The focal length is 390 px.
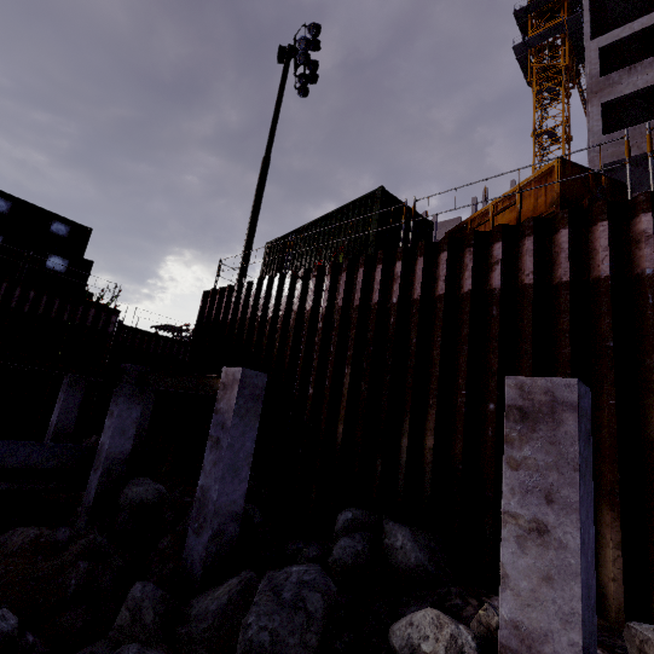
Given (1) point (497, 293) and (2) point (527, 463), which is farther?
(1) point (497, 293)

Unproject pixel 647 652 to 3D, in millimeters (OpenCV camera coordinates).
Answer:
(2405, 2448, 3087)

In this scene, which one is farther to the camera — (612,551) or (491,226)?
(491,226)

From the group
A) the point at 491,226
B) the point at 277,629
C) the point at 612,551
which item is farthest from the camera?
the point at 491,226

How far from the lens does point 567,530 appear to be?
11.0ft

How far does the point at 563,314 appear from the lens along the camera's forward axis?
6.04 meters

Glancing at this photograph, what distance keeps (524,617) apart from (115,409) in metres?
9.78

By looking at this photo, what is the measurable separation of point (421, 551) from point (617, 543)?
240 centimetres

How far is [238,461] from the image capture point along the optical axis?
264 inches

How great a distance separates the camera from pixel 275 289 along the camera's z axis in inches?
431

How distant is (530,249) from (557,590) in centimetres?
504

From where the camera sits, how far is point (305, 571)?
4.95 meters

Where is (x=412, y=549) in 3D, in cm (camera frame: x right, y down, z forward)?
(121, 318, 568)

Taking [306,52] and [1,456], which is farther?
[306,52]

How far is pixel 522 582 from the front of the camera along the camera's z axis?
136 inches

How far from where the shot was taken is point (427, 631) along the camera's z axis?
3739mm

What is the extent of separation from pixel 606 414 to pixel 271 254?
38.4ft

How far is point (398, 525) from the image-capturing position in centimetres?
601

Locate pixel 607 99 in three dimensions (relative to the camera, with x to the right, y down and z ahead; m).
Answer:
(15.60, -12.75, 22.17)

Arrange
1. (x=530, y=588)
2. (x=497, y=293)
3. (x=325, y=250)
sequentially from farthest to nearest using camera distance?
(x=325, y=250)
(x=497, y=293)
(x=530, y=588)

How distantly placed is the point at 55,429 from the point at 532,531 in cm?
1470

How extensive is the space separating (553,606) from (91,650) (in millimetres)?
5144

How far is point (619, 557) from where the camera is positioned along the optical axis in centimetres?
493
